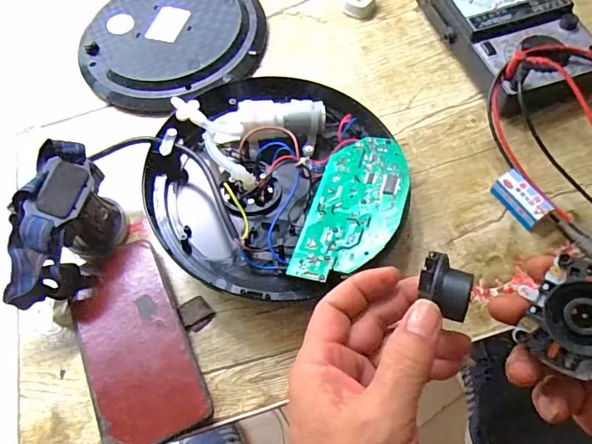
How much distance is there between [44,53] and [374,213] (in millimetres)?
1358

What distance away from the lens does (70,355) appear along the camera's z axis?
0.377 meters

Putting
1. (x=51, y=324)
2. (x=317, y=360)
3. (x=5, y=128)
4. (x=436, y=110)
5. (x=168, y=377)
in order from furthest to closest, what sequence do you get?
(x=5, y=128) → (x=436, y=110) → (x=51, y=324) → (x=168, y=377) → (x=317, y=360)

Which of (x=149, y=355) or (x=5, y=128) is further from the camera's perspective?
(x=5, y=128)

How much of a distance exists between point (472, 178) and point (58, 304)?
384mm

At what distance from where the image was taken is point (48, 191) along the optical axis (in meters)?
0.354

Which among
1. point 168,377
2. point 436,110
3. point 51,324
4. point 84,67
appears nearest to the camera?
point 168,377

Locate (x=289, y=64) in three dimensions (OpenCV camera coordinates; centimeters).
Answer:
(-0.7, -17.4, 50.2)

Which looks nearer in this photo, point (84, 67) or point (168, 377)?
point (168, 377)

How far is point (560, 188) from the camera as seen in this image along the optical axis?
40.9 cm

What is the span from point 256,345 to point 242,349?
0.041 ft

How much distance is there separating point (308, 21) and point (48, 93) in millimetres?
1028

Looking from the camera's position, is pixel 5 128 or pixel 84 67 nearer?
pixel 84 67

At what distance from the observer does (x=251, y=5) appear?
527mm

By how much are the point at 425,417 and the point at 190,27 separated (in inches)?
26.90

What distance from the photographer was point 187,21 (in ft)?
1.695

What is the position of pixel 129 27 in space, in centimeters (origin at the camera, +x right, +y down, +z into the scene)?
(-19.3, -22.5, 52.9)

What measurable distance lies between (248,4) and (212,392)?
1.385ft

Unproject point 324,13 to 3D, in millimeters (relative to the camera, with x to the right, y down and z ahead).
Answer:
(34, -245, 533)

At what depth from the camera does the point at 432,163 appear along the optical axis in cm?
43.0

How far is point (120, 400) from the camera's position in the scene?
0.343 m

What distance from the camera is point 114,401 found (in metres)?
0.343

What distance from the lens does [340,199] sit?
0.375m
